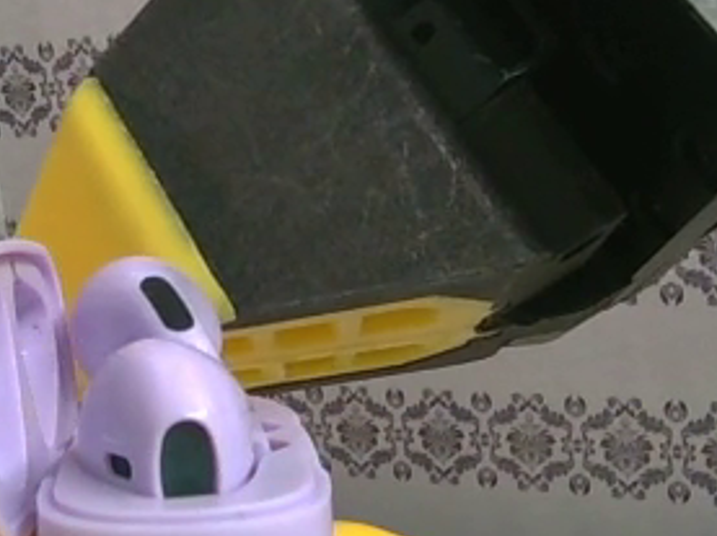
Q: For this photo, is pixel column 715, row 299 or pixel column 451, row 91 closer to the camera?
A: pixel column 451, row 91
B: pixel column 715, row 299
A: A
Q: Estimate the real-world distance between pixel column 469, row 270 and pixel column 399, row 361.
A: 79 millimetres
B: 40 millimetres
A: B
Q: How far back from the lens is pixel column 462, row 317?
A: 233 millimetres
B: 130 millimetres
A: B
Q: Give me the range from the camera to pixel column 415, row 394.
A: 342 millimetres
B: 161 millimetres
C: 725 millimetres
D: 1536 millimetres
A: C
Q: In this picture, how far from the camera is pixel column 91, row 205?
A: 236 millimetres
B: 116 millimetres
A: B
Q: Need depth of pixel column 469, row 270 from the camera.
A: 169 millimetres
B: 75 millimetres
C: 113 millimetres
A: C
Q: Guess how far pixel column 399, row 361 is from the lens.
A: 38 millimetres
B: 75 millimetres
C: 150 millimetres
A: C
